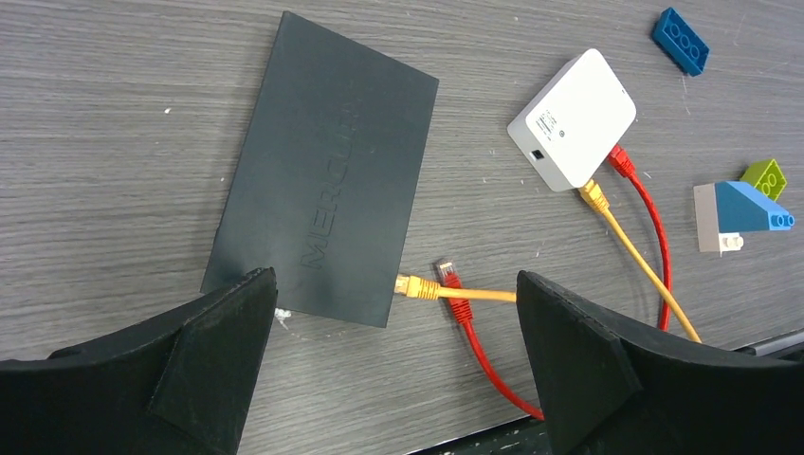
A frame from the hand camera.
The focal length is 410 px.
Input: is the blue brick located at (749, 213) more right than the gripper fingers
True or false?
Output: true
Input: Please estimate how far the blue brick located at (749, 213) lies ahead of the gripper tips along its pointing axis. I need it in inches.
Output: approx. 6.0 inches
